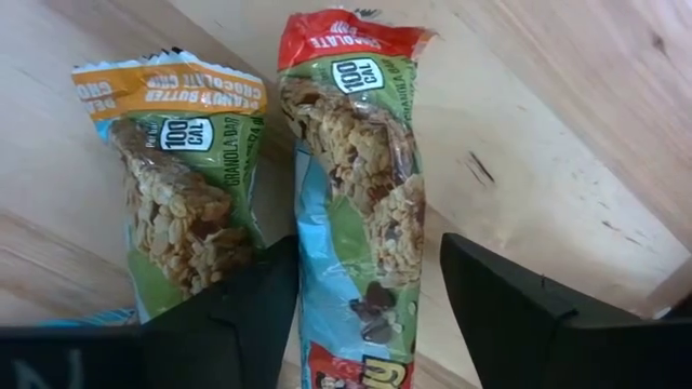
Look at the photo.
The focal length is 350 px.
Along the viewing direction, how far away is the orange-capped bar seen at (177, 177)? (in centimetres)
Roughly 7.7 centimeters
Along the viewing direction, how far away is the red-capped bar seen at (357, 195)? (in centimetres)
Roughly 7.7 centimeters
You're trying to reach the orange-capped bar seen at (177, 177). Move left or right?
Left
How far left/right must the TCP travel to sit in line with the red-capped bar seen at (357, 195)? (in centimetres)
Left by 0.8 centimeters
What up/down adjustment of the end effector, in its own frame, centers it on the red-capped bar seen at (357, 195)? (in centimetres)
Up by 2.8 centimeters
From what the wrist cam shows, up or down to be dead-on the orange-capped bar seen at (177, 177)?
Up
